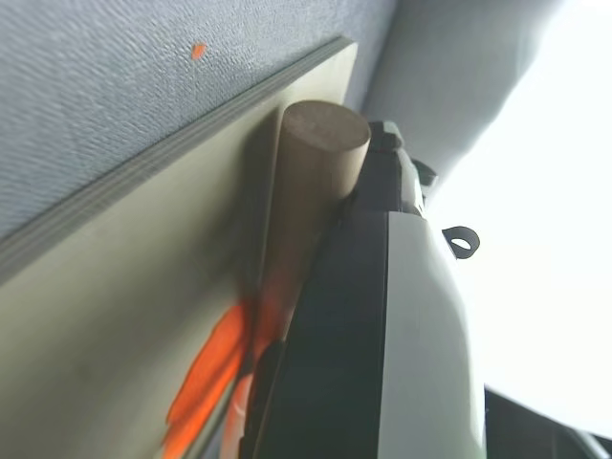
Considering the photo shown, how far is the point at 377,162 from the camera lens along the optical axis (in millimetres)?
100

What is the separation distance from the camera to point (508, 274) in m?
0.356

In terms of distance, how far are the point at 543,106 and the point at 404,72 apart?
0.359 feet

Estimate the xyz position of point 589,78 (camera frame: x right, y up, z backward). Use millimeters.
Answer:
(183, 115, -210)

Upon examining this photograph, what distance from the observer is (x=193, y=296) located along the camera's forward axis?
0.097 m

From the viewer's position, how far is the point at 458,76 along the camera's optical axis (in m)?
0.233

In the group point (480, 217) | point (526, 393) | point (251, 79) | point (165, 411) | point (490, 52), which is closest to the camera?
point (251, 79)

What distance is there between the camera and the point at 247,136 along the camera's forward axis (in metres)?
0.084

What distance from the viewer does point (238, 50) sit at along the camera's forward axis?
0.074 metres

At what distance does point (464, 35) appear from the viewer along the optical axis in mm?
215

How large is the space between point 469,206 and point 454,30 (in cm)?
15.6

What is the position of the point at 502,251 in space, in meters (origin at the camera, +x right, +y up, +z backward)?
(0.188, -0.011, -0.336)

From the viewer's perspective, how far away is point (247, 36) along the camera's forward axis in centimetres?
7.4

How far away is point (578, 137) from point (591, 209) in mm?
78

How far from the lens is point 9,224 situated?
0.138 feet

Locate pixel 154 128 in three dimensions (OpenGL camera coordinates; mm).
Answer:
(-35, 22, -60)

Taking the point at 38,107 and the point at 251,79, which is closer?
the point at 38,107

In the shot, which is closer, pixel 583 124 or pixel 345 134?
pixel 345 134

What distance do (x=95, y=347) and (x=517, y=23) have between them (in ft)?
0.911

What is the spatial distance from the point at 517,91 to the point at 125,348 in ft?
0.921

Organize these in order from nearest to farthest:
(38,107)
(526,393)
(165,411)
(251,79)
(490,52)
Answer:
(38,107)
(251,79)
(165,411)
(490,52)
(526,393)

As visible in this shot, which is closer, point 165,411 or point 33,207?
point 33,207

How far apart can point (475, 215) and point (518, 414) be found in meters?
0.408
